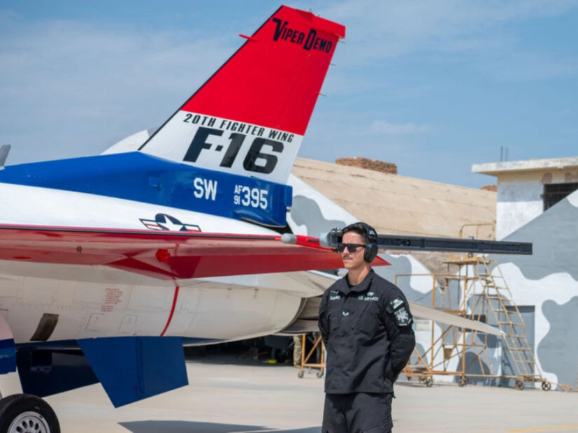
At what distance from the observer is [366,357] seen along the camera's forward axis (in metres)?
5.45

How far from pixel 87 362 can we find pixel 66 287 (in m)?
1.39

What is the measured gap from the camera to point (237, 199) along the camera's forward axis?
10.8 meters

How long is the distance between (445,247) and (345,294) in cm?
413

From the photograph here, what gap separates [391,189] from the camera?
107 ft

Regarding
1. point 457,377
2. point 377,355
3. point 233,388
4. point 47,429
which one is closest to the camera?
point 377,355

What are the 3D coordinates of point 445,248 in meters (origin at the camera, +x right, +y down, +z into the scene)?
(1.67, 0.35, 9.52)

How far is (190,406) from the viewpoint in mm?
14558

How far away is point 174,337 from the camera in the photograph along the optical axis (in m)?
10.1

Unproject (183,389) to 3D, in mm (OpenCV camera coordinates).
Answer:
(-2126, 3485, 17994)

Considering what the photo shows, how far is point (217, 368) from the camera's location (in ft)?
86.0

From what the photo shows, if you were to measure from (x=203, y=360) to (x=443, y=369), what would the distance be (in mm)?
10087

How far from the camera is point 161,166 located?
33.3 ft

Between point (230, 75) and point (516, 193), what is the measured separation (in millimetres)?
17240

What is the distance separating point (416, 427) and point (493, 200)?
26.8m

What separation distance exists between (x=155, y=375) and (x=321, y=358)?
15447mm

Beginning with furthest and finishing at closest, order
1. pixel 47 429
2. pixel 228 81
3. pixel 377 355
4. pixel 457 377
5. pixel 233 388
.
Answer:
pixel 457 377 → pixel 233 388 → pixel 228 81 → pixel 47 429 → pixel 377 355

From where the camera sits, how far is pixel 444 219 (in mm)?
32484

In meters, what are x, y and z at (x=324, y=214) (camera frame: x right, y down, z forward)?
(1.01, -0.07, 25.24)

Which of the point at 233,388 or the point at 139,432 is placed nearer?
the point at 139,432

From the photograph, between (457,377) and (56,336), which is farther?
(457,377)

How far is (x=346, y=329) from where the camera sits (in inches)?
218

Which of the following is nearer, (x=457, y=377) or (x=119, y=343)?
(x=119, y=343)
